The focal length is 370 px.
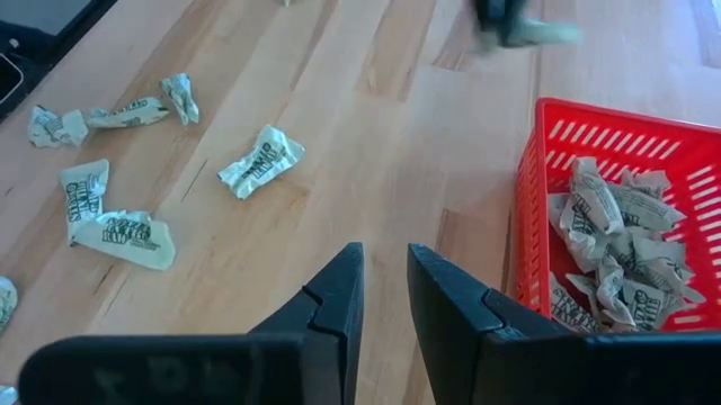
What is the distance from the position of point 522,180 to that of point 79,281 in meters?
0.278

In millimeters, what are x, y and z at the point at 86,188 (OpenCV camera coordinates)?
(-172, -7, 229)

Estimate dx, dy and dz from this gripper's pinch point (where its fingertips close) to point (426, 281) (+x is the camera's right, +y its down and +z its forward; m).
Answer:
(0.006, 0.001, -0.021)

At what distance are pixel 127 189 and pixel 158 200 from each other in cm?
2.3

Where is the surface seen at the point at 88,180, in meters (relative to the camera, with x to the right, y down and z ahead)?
(-0.174, -0.012, 0.233)

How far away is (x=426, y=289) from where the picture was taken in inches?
3.44

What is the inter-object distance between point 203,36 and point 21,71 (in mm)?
130

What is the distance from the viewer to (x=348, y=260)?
0.091m

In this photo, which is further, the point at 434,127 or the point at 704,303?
the point at 434,127

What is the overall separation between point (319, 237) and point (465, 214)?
0.097 metres

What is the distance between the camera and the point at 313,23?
320 millimetres

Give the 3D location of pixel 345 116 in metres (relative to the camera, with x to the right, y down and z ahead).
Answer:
(-0.010, -0.062, 0.274)

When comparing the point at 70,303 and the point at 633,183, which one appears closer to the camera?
the point at 70,303

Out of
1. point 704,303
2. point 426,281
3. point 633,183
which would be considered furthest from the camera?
point 633,183

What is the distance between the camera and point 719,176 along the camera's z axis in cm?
20.6

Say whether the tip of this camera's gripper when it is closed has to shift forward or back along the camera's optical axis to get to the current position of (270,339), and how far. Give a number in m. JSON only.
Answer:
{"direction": "back", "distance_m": 0.074}

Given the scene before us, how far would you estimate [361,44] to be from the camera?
31.0cm

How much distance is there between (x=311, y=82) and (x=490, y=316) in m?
0.258

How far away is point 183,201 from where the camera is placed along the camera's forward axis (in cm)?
23.7

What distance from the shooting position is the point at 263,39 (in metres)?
0.308

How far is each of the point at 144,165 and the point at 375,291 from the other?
17.7cm

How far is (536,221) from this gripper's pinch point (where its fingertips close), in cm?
11.8

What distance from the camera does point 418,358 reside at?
0.201 metres

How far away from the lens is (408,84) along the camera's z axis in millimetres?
292

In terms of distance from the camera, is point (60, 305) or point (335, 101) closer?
point (60, 305)

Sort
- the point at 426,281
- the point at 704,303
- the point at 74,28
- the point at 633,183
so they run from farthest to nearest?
1. the point at 74,28
2. the point at 633,183
3. the point at 704,303
4. the point at 426,281

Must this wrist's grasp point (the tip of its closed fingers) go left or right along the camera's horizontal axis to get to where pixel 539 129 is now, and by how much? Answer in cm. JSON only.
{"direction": "right", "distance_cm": 9.1}
